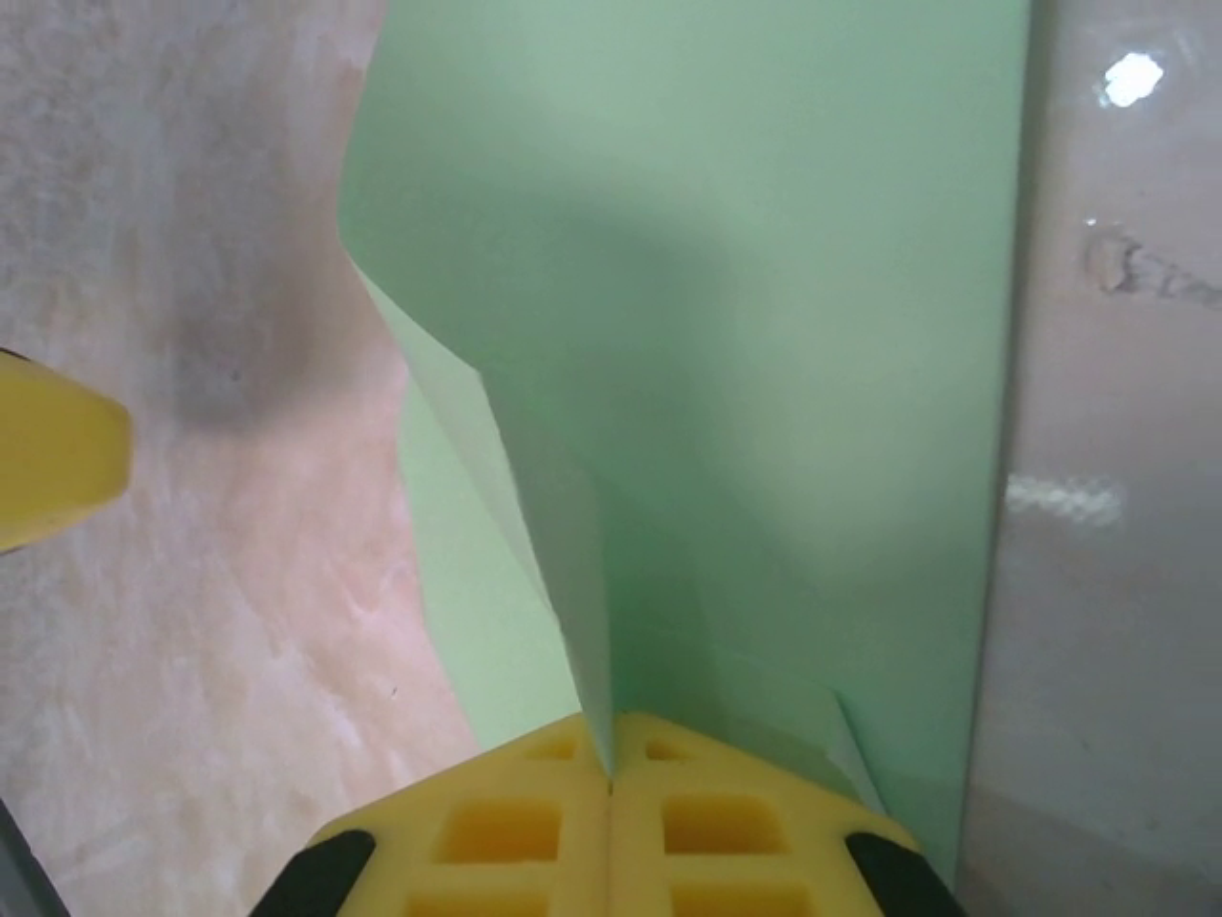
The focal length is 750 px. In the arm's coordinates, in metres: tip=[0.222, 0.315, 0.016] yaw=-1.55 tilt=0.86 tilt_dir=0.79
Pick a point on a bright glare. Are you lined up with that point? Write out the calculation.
Bright glare: at (1135, 75)
Spot straight below the gripper: (648, 740)
Error right in the image ≈ 0.058 m
Error up in the image ≈ 0.068 m
Image right, in the arm's axes = (cos(yaw), sin(yaw)) = (cos(-1.55), sin(-1.55)) = (0.021, -1.000)
Image up, in the arm's axes = (-sin(yaw), cos(yaw)) = (1.000, 0.021)
Move = error right · image right + error up · image up = 0.058 · (0.021, -1.000) + 0.068 · (1.000, 0.021) = (0.069, -0.057) m
Target = tip + move = (0.222, 0.315) + (0.069, -0.057) = (0.291, 0.258) m
Length of the move = √(0.069² + (-0.057)²) = 0.089 m
Lined up (within 0.02 m)? 0.089 ≥ 0.02, so no
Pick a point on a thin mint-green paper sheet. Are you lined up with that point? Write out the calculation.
Thin mint-green paper sheet: at (684, 243)
Spot straight below the gripper: (648, 740)
Error right in the image ≈ 0.010 m
Error up in the image ≈ 0.064 m
Image right, in the arm's axes = (cos(yaw), sin(yaw)) = (cos(-1.55), sin(-1.55)) = (0.021, -1.000)
Image up, in the arm's axes = (-sin(yaw), cos(yaw)) = (1.000, 0.021)
Move = error right · image right + error up · image up = 0.010 · (0.021, -1.000) + 0.064 · (1.000, 0.021) = (0.064, -0.009) m
Target = tip + move = (0.222, 0.315) + (0.064, -0.009) = (0.286, 0.306) m
Length of the move = √(0.064² + (-0.009)²) = 0.065 m
Lined up (within 0.02 m)? 0.065 ≥ 0.02, so no
